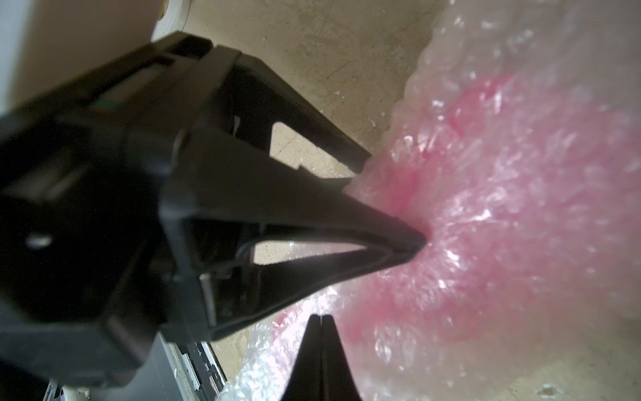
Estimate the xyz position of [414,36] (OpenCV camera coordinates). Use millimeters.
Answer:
(69, -109, 161)

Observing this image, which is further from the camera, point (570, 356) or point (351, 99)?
point (351, 99)

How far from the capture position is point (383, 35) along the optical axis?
172 millimetres

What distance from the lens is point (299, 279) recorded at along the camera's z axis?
0.083 m

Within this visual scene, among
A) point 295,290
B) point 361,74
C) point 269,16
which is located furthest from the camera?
point 269,16

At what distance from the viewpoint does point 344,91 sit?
7.43 inches

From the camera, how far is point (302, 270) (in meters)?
0.084

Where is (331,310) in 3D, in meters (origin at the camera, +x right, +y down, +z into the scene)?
(0.007, 0.057, 0.124)

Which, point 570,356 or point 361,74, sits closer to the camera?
point 570,356

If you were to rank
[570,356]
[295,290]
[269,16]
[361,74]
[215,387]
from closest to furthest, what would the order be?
[295,290] < [570,356] < [361,74] < [269,16] < [215,387]

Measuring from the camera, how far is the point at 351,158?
0.096 metres

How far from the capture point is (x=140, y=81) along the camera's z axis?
2.23 inches

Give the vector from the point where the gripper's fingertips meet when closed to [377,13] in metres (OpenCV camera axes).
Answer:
(0.045, -0.186, 0.080)

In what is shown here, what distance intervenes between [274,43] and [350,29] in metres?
0.086

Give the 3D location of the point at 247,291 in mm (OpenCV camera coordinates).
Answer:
(-24, 29, 75)

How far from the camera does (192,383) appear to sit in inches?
11.50

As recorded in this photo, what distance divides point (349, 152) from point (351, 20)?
0.152 metres

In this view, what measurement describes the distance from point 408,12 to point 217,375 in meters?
0.388

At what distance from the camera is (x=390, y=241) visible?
0.071 m

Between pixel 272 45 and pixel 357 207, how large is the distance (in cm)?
23.2

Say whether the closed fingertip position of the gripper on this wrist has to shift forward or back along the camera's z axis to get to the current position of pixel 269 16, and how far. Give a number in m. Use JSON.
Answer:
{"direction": "forward", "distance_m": 0.140}

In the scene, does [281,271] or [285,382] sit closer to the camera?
[281,271]

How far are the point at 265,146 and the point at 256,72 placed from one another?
27mm

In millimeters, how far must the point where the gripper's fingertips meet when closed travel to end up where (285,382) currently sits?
70

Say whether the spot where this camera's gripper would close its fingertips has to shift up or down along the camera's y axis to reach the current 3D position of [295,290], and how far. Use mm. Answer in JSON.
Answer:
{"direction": "up", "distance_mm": 20}

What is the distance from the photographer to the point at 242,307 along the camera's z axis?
0.240ft

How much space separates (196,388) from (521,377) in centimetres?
34.2
